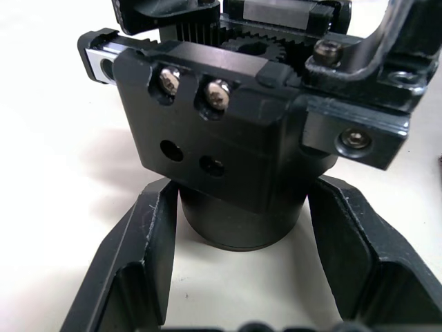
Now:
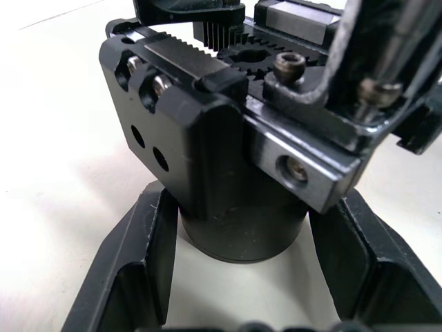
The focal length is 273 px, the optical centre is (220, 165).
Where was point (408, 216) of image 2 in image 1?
[409, 170]
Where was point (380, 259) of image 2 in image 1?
on the gripper
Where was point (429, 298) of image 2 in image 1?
on the gripper
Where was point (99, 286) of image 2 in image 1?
on the gripper
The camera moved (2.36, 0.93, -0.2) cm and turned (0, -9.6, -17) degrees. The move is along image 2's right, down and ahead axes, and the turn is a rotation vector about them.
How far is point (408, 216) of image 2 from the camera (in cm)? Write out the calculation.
Same point in image 1: (409, 170)
Lens distortion: small
Corrected for the turn = (409, 170) rotated by (0, 9.6, 17) degrees = (474, 241)
Parallax in x = 474 - 408 = 66 px
Pixels from centre = 474 - 220 = 254 px
Depth = (focal length × move right - pixels from centre × move ahead) / parallax = (273 × 2.36 - 254 × (-0.2)) / 66 = (644.28 - (-50.8)) / 66 = 695.08 / 66 = 10.5 cm
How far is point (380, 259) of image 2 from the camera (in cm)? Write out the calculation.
Same point in image 1: it moves with the camera, so can't triangulate
Depth ≈ 5.7 cm
